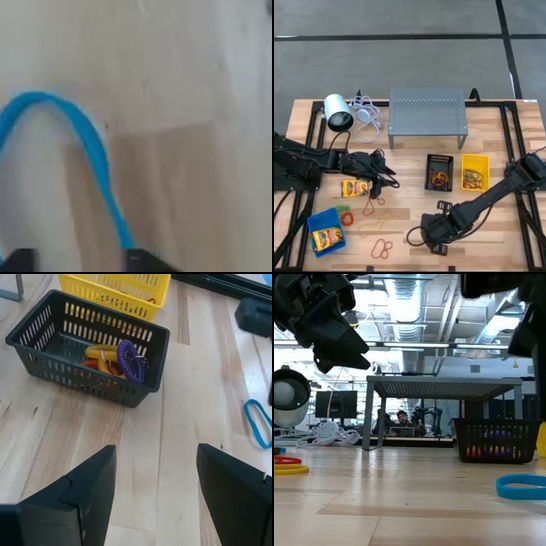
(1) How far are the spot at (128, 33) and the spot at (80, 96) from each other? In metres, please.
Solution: 0.020
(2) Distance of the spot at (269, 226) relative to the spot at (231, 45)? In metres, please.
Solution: 0.046
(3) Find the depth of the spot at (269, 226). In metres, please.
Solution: 0.155
